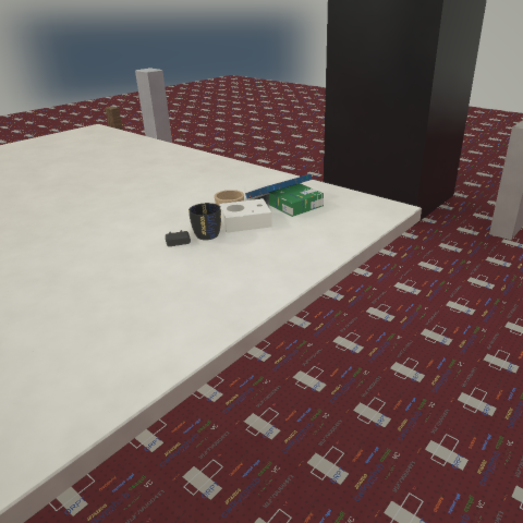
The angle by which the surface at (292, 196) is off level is 1°.
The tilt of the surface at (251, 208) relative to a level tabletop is 1°.
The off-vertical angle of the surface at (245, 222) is 0°.
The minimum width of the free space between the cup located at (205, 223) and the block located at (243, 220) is 7 millimeters.
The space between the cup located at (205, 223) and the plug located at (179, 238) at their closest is 9 millimeters.
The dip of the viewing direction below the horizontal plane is 29°.
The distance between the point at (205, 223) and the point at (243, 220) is 76 millimeters.
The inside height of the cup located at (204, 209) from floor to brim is 46 millimeters.
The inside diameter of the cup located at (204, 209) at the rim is 50 millimeters.
